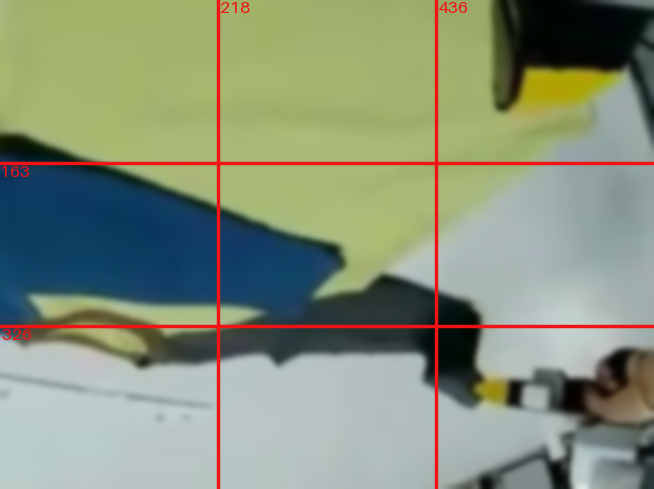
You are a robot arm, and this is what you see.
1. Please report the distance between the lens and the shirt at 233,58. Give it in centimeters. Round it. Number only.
25
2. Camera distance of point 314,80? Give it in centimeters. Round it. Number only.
28
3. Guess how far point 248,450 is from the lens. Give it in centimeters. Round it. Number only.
78
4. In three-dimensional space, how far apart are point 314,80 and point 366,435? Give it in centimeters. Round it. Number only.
75
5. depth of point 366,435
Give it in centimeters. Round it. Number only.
89
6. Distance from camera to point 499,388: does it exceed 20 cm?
yes
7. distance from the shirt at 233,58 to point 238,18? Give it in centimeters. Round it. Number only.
2
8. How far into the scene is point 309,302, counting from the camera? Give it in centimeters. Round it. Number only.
45
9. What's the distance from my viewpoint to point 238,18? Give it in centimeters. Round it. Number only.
24
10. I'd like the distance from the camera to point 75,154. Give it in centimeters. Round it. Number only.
26
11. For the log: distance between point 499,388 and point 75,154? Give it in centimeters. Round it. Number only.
42
